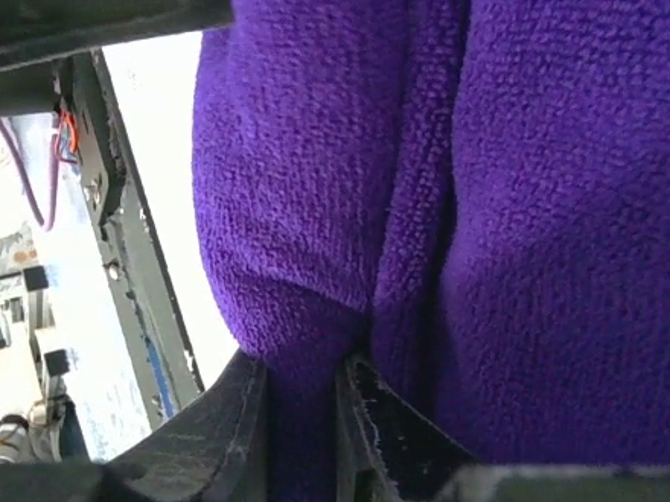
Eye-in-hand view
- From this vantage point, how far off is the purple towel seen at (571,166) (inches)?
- 3.4 inches
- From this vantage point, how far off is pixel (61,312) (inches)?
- 27.9 inches
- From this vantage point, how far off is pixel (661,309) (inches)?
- 3.2 inches
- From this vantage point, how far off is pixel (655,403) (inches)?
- 3.4 inches
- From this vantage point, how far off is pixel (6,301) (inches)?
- 83.1 inches
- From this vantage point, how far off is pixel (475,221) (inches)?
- 4.1 inches
